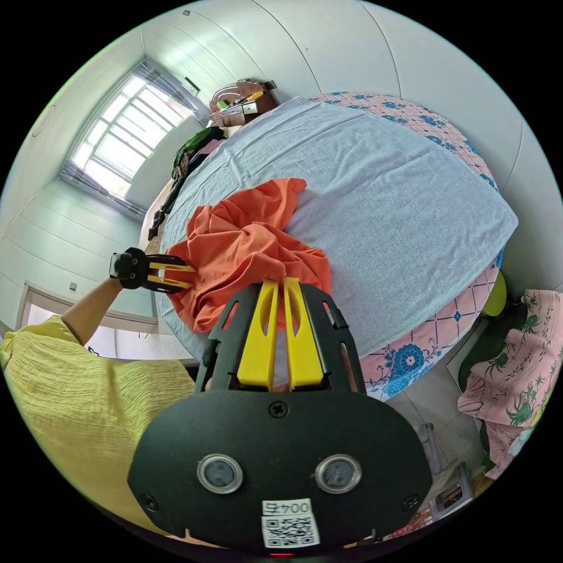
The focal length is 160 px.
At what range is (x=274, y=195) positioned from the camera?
34.0cm

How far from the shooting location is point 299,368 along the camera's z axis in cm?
6.4

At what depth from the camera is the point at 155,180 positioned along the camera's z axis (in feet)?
7.129

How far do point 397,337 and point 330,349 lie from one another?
190 mm

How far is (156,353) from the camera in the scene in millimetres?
1877

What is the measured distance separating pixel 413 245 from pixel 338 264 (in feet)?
0.431

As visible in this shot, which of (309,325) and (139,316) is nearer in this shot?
(309,325)

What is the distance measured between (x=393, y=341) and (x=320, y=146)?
494 mm

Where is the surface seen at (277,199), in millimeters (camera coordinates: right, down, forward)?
(-13, -192, 336)

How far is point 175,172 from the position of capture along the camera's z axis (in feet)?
4.084

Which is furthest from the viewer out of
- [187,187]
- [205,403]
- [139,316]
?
[139,316]

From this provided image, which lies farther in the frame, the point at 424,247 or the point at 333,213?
the point at 333,213

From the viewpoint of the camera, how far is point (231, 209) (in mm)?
359

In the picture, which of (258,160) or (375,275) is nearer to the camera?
(375,275)

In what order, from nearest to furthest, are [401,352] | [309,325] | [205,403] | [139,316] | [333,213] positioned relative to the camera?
[205,403]
[309,325]
[401,352]
[333,213]
[139,316]

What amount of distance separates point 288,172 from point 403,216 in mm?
301

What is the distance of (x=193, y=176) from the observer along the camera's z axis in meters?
0.693

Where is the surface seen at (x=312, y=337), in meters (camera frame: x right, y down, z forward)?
(0.014, 0.025, 0.077)

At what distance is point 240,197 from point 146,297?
266.8 centimetres

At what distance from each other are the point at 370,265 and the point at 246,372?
240 mm

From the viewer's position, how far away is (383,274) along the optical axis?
0.733ft

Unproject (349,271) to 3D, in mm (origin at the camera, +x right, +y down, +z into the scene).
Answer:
(105, -23, 248)

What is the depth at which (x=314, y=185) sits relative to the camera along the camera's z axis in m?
0.324
